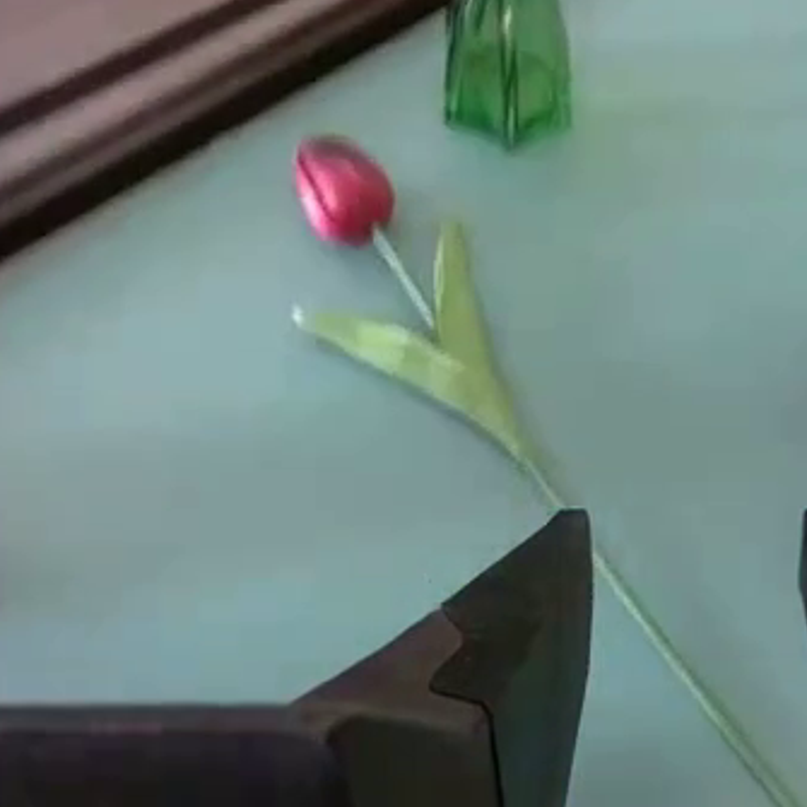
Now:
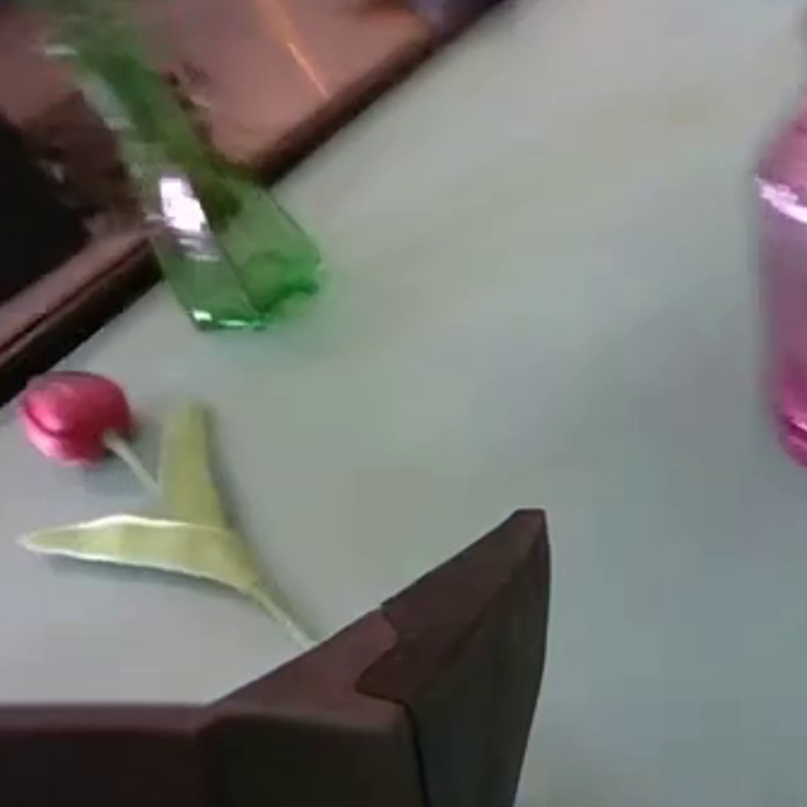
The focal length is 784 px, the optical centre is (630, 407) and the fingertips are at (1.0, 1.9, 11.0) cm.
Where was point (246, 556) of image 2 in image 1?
[513, 419]
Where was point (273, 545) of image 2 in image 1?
[529, 409]
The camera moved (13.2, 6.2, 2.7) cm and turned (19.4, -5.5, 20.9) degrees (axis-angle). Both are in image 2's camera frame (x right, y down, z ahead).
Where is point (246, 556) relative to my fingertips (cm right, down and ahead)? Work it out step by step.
Match in image 1: (513, 419)
Lens distortion: small
Without the rotation = (513, 419) rotated by (-19.4, 5.5, -20.9) degrees = (646, 720)
Shift in x = 646 − 246 = 400 px
Pixels from centre = 646 − 630 = 16 px
Depth = (focal length × move right − pixels from centre × move ahead) ÷ shift = (784 × 13.2 − 16 × 2.7) ÷ 400 = (10348.8 − 43.2) ÷ 400 = 10305.6 ÷ 400 = 25.8 cm
Right of the camera ≈ -12.8 cm
Down from the camera ≈ 5.0 cm
Offset = (right, down, depth) − fingertips = (-12.8, 5.0, 25.8) − (1.0, 1.9, 11.0) = (-13.8, 3.1, 14.8) cm
If I closed now, would that point be between the fingertips? no
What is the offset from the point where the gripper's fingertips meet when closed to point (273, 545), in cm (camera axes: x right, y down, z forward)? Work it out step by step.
Match in image 1: (529, 409)
Lens distortion: small
Without the rotation = (529, 409) rotated by (-19.4, 5.5, -20.9) degrees = (658, 703)
Shift in x = 658 − 273 = 385 px
Pixels from centre = 658 − 630 = 28 px
Depth = (focal length × move right − pixels from centre × move ahead) ÷ shift = (784 × 13.2 − 28 × 2.7) ÷ 385 = (10348.8 − 75.6) ÷ 385 = 10273.2 ÷ 385 = 26.7 cm
Right of the camera = (x − centre x) × depth ÷ focal length = (273 − 630) × 26.7 ÷ 784 = -12.2 cm
Down from the camera = (y − centre y) × depth ÷ focal length = (545 − 407) × 26.7 ÷ 784 = 4.7 cm
Offset = (right, down, depth) − fingertips = (-12.2, 4.7, 26.7) − (1.0, 1.9, 11.0) = (-13.2, 2.8, 15.7) cm
If I closed now, would that point be between the fingertips? no
